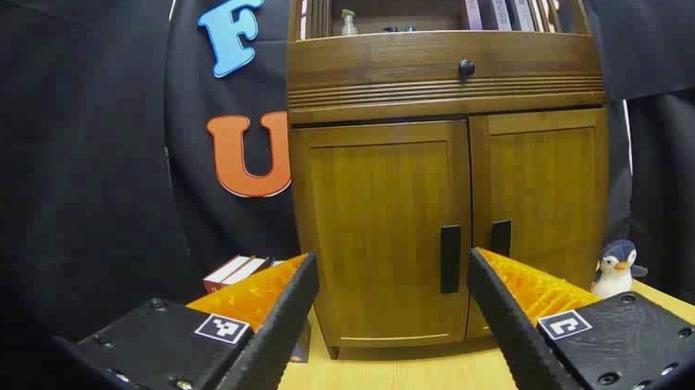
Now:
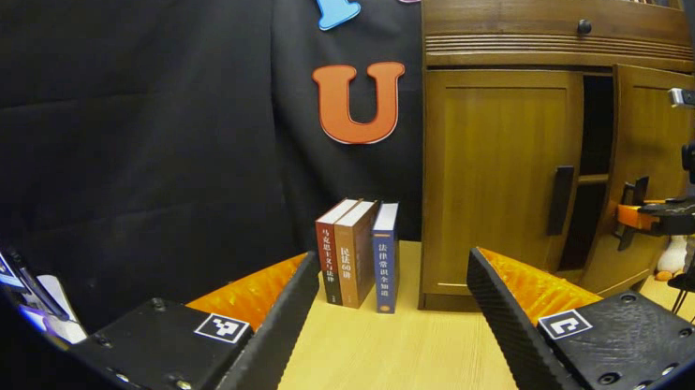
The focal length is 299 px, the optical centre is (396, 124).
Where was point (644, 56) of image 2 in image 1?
[542, 94]
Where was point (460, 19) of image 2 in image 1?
[326, 69]
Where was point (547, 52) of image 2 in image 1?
[423, 102]
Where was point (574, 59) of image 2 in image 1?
[455, 106]
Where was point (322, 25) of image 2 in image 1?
[216, 72]
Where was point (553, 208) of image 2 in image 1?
[444, 266]
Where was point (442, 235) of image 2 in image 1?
[330, 295]
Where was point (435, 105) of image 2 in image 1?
[301, 166]
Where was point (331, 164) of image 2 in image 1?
[230, 217]
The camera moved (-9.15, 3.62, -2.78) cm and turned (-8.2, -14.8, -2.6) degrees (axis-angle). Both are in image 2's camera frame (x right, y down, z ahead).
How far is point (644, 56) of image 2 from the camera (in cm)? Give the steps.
Match in image 1: (542, 94)
Lens distortion: too large to triangulate
Estimated depth ~ 37.7 cm
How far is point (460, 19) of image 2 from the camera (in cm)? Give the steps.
Match in image 1: (326, 69)
Lens distortion: too large to triangulate
Estimated depth ~ 44.9 cm
